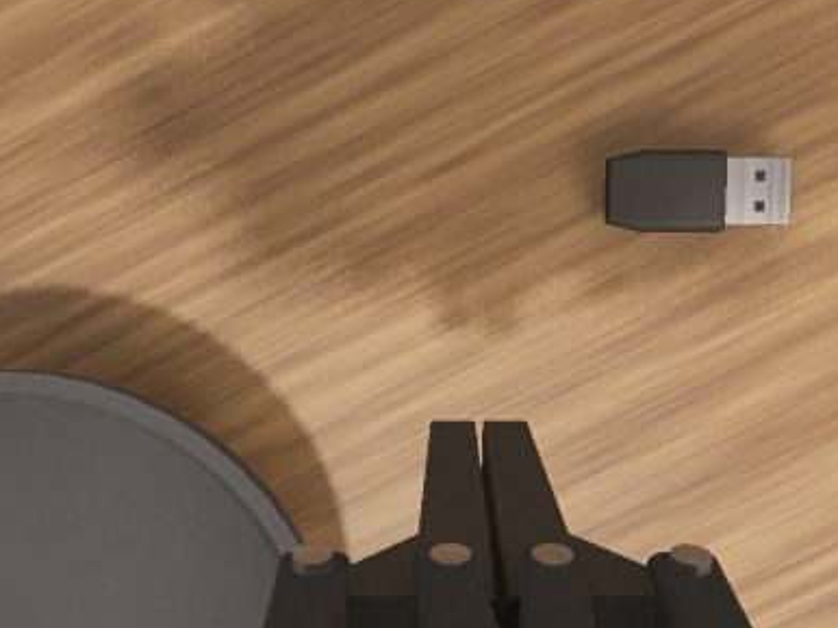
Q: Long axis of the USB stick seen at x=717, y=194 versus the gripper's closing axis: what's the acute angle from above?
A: 0°
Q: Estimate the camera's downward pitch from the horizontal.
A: 84°
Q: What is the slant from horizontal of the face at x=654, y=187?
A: 1°
